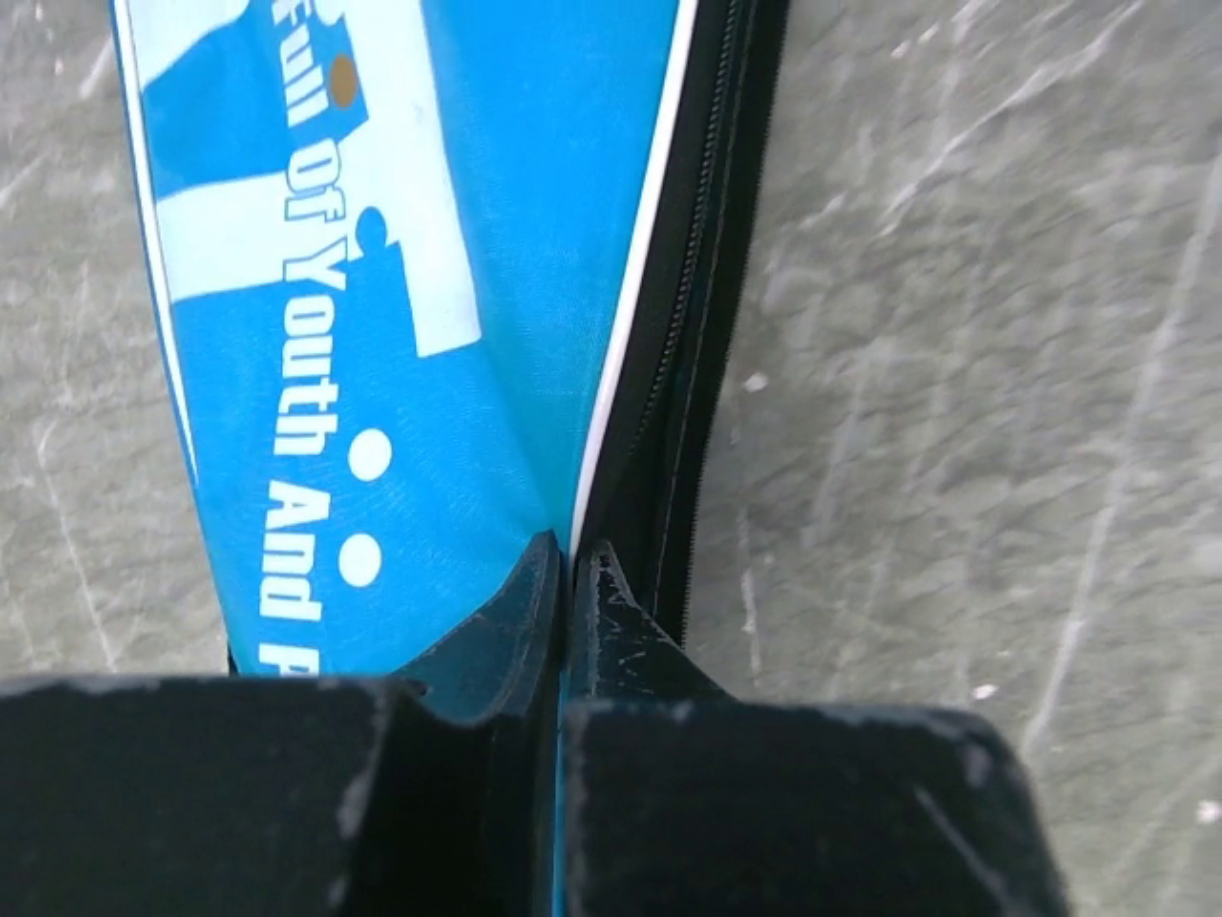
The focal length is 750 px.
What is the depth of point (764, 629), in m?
0.26
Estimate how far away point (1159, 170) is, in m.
0.26
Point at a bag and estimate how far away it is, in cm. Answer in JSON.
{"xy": [447, 228], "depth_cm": 17.6}
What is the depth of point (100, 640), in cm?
24.3
